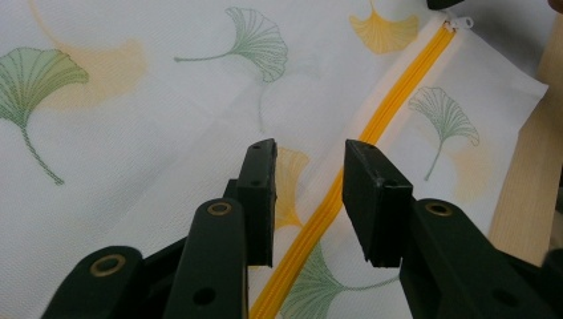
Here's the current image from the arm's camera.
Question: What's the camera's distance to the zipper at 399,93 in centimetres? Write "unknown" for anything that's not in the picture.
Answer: 18.2

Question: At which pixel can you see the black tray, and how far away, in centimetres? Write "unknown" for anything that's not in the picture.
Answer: unknown

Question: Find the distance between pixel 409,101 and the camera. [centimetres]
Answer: 18.3

